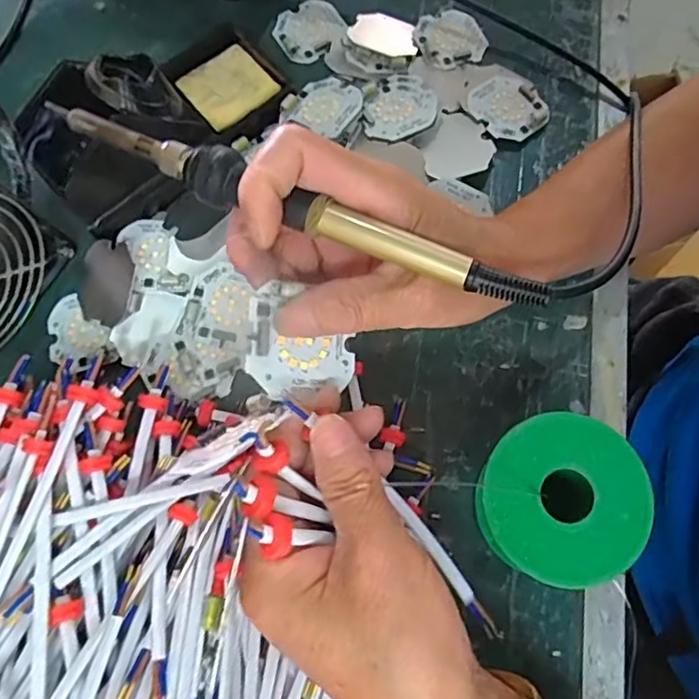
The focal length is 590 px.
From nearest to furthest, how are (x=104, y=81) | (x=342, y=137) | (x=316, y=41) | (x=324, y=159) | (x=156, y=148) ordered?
(x=324, y=159) → (x=156, y=148) → (x=104, y=81) → (x=342, y=137) → (x=316, y=41)

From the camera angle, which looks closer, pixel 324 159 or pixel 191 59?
pixel 324 159

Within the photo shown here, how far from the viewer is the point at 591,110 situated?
1.192 ft

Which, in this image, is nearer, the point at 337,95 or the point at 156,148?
the point at 156,148

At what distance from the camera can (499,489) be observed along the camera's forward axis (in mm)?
244

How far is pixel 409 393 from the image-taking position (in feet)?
1.072

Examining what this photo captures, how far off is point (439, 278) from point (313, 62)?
24.7 cm

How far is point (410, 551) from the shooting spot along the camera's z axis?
0.205 m

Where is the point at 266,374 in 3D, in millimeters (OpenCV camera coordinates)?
(-31, 9, 237)

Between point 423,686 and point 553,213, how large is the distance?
0.659ft

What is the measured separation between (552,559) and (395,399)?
0.404ft

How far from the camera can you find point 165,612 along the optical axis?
0.901 feet

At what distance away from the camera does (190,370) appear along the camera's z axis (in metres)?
0.337

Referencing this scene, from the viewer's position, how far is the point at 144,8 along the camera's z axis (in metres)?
0.421

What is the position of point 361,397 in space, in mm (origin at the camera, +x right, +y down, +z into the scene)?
(9, 25, 325)

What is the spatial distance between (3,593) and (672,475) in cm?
35.8

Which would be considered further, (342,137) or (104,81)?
(342,137)

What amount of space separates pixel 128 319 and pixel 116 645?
6.42 inches

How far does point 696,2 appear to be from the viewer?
1.162 metres

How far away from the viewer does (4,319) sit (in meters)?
0.351

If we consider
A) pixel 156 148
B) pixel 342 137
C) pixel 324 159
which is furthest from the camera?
pixel 342 137

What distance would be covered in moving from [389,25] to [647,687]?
47.4cm

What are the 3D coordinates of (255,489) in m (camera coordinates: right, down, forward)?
(-0.031, 0.048, 0.213)
